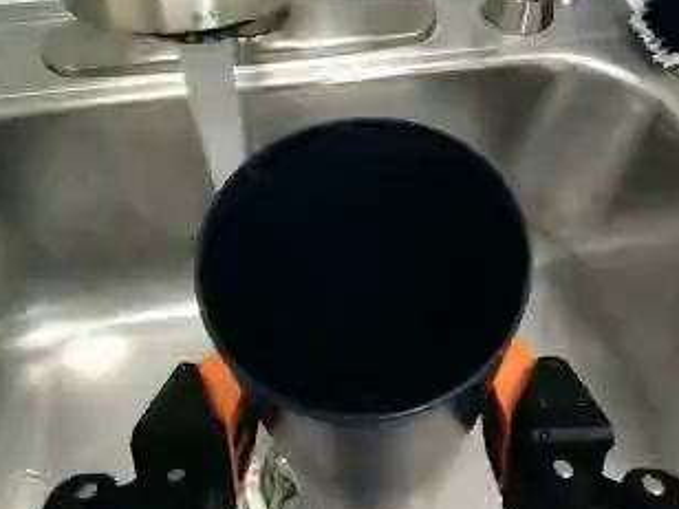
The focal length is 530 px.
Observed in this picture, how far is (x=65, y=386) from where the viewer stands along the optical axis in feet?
1.427

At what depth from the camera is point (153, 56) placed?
343 millimetres

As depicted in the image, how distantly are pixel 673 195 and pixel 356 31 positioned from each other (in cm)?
24.0

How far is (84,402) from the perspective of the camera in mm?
432

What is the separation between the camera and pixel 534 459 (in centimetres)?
12.4

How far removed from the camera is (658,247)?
36.1cm

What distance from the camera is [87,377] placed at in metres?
0.440

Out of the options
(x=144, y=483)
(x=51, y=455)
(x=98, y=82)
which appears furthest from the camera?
(x=51, y=455)

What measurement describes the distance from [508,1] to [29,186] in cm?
35.1

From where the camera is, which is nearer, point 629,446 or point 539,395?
point 539,395

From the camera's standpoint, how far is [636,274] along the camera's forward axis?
38.5 centimetres

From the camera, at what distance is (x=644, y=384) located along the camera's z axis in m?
0.392

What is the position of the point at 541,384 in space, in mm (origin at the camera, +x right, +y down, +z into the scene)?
(50, 32, 129)

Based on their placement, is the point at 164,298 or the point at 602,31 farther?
the point at 164,298

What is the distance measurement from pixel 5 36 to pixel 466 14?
31.5cm

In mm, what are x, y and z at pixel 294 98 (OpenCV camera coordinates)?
(-29, -104, 350)

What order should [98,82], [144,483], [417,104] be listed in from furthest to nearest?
1. [417,104]
2. [98,82]
3. [144,483]

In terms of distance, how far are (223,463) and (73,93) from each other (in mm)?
281

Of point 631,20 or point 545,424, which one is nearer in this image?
point 545,424

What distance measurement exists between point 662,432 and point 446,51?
12.54 inches

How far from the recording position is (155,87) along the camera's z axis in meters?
0.333

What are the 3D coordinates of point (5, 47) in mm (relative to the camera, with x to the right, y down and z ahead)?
(-216, -135, 348)
